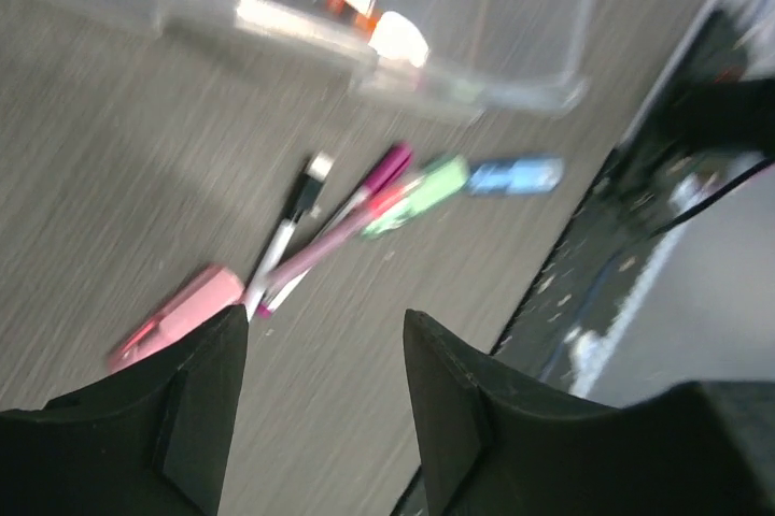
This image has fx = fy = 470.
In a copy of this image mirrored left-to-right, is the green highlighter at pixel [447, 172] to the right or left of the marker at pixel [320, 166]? left
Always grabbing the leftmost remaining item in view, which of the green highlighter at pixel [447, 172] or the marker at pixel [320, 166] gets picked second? the green highlighter
